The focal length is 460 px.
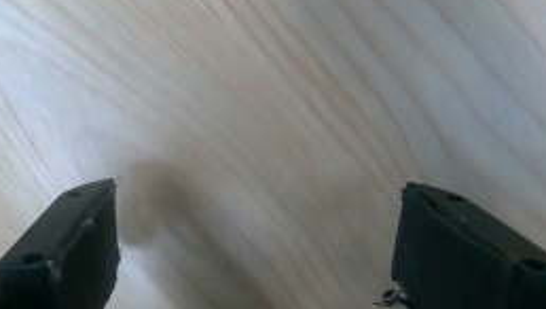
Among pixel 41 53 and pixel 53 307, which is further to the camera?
pixel 41 53

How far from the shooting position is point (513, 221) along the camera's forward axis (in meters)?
0.123

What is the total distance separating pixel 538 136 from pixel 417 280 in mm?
55

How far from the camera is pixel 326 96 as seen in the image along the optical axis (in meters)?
0.116

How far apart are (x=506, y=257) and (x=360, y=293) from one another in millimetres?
58

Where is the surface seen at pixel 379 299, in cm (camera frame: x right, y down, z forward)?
(2.8, 3.8, 12.3)

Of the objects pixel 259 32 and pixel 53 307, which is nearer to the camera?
pixel 53 307

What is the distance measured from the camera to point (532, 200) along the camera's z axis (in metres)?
0.123

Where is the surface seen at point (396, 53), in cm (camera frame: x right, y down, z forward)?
(2.9, -2.4, 11.6)

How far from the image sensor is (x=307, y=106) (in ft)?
0.379

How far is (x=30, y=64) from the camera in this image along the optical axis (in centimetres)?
10.9

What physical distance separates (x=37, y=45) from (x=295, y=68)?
6.3 cm

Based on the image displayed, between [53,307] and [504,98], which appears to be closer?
[53,307]

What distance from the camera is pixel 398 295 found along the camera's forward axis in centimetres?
12.1

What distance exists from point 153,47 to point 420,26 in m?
0.063

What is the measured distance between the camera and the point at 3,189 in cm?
11.1

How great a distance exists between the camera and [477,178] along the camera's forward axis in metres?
0.121

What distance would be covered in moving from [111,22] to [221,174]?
46 mm

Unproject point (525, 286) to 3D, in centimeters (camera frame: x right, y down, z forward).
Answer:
(3.4, 1.8, 6.7)

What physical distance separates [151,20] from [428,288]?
84 mm

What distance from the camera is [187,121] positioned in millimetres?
113
